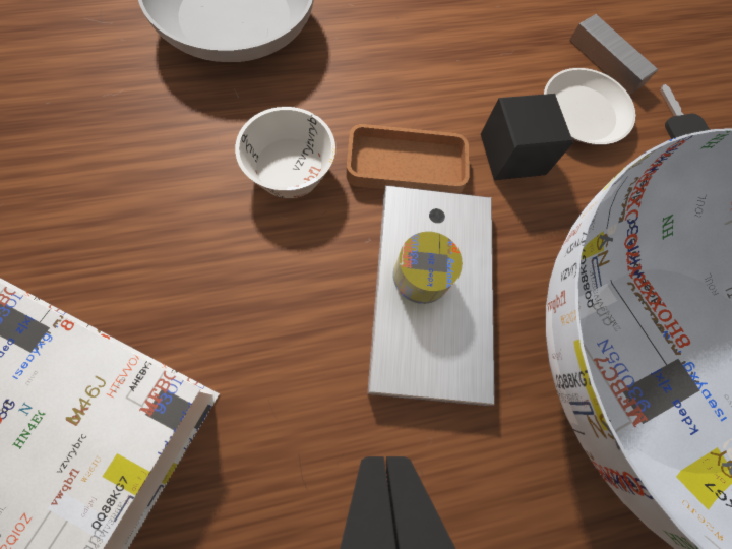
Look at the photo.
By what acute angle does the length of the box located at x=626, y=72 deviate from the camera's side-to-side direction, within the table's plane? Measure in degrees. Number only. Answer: 54
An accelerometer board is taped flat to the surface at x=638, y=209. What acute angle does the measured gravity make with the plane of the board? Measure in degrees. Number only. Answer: 36
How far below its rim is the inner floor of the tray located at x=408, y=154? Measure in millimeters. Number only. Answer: 8
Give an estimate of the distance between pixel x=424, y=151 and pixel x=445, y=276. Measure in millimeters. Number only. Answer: 91
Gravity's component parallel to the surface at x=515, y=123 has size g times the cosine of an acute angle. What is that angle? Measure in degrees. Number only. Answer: 89
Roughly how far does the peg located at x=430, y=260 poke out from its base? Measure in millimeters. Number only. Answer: 21
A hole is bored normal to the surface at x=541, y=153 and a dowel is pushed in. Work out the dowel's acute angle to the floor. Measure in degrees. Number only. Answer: 0
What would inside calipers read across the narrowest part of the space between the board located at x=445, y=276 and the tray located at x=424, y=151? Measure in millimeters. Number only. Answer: 4
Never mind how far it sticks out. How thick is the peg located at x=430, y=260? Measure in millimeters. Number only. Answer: 29
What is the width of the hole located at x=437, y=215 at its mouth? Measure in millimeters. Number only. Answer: 9
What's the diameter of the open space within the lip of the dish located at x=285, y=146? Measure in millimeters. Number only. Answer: 47
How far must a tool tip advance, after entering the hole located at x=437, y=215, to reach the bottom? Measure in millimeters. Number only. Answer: 8
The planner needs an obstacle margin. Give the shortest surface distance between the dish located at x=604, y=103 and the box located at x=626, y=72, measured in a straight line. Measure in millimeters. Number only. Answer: 9
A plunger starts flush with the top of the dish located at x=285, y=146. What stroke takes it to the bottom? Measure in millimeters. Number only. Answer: 17
